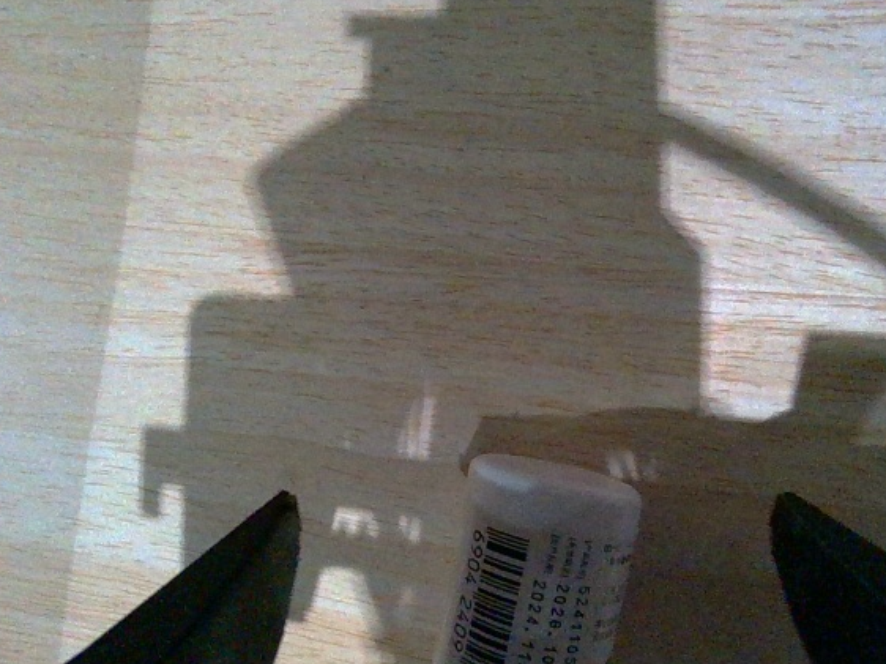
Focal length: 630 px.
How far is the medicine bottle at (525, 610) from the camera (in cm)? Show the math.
True size ≈ 2.5 cm
Edges: (456, 598), (617, 626)
Apparent size = √((617 − 456)² + (626 − 598)²) = 163 px
Depth = focal length × true size ÷ apparent size = 630 × 2.5 ÷ 163 = 9.7 cm
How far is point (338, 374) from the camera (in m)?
0.130
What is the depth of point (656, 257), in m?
0.119
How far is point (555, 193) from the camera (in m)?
0.123
